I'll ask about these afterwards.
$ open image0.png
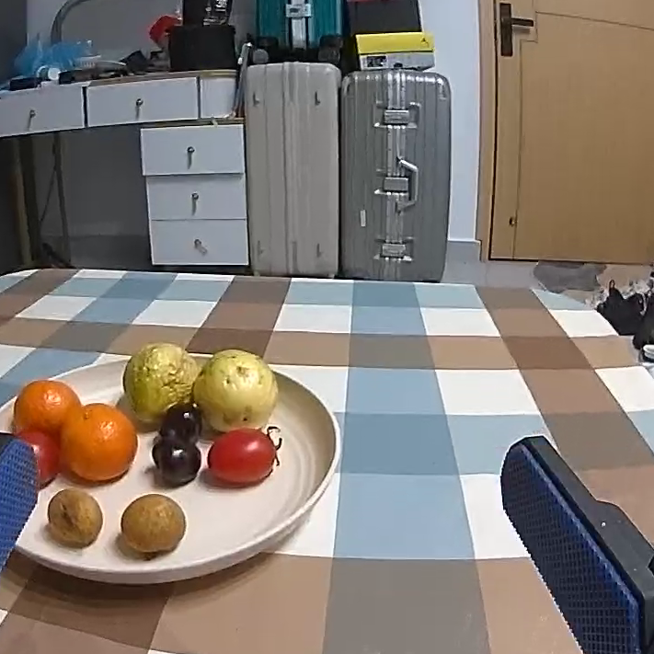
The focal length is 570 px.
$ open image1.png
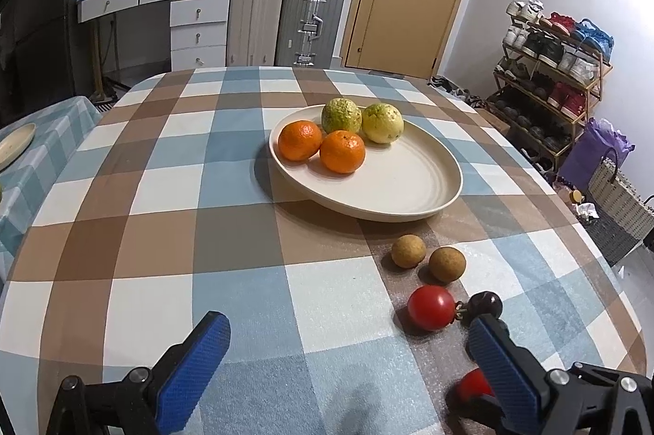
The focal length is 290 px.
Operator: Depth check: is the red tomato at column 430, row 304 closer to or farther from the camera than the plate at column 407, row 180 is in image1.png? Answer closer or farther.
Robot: closer
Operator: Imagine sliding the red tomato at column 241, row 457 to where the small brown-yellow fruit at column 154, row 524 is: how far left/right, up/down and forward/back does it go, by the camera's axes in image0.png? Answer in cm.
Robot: left by 3.5 centimetres, down by 1.6 centimetres, back by 4.9 centimetres
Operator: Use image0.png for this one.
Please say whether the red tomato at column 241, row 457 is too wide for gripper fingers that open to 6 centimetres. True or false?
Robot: false
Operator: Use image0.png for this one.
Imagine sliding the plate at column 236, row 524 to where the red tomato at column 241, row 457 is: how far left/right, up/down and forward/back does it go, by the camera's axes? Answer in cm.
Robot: right by 0.2 centimetres, up by 2.6 centimetres, forward by 2.3 centimetres
